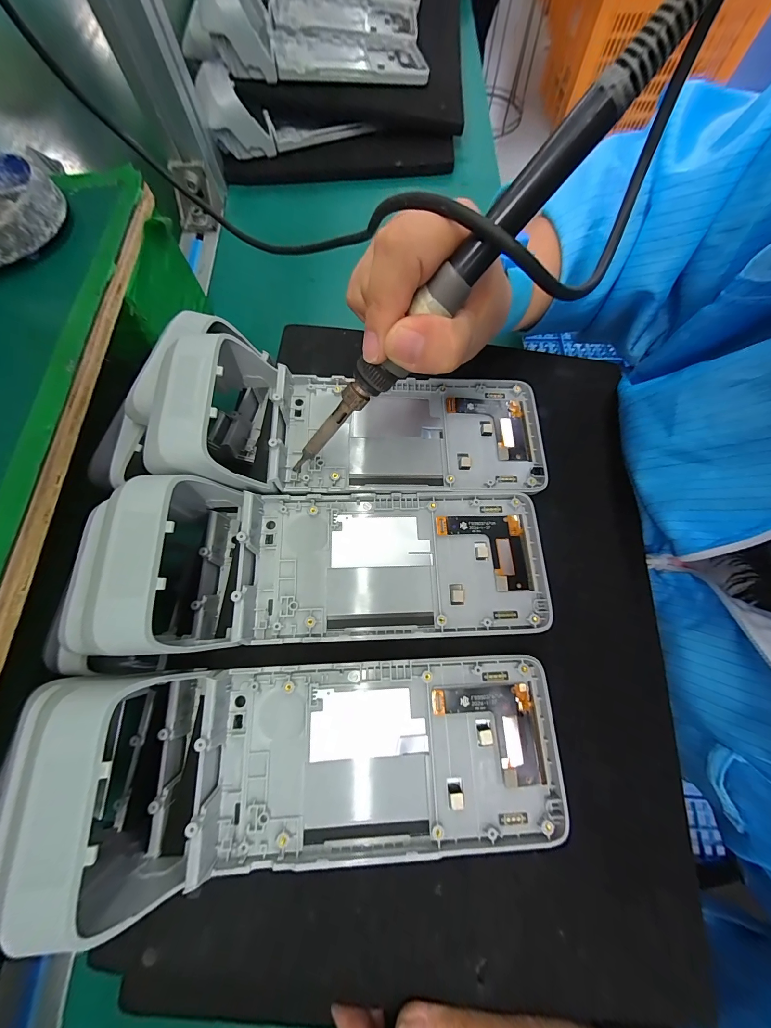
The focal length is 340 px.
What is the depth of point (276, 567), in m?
0.159
